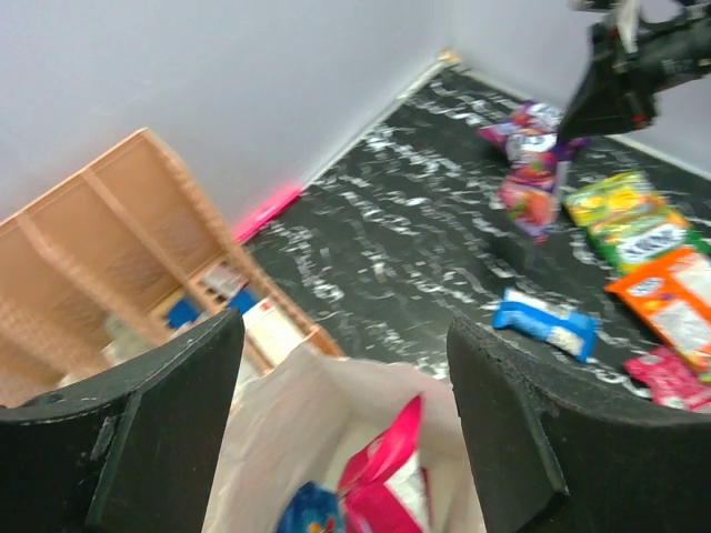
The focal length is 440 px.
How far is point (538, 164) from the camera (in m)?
0.515
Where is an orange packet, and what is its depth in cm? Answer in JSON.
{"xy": [668, 291], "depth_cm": 58.1}
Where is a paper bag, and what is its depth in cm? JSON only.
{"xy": [300, 421], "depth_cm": 44.2}
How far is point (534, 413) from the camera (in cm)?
7.9
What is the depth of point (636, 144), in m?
0.740
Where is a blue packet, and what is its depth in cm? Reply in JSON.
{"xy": [569, 330], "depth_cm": 57.7}
